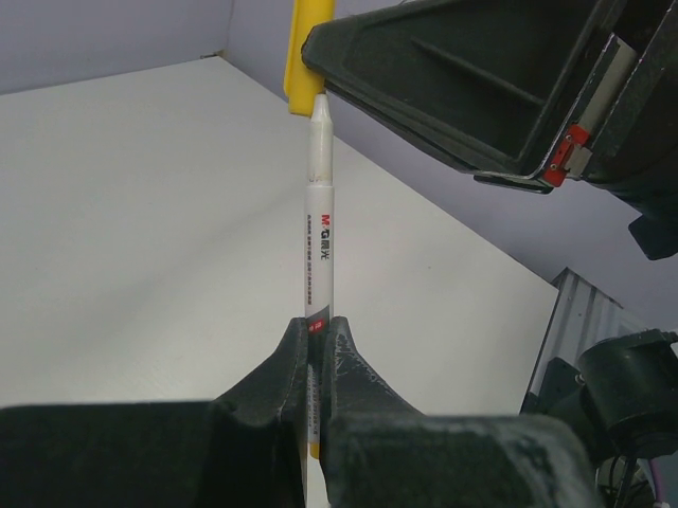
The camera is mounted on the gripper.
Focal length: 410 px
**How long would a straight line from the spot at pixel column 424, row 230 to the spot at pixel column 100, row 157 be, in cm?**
43.0 cm.

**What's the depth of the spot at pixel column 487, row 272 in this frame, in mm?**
585 mm.

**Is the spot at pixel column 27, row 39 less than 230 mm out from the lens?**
No.

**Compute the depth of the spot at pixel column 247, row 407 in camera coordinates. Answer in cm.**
7.2 cm.

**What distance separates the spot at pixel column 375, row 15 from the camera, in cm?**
13.0 cm.

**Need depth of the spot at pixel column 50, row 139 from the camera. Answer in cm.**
47.6 cm.

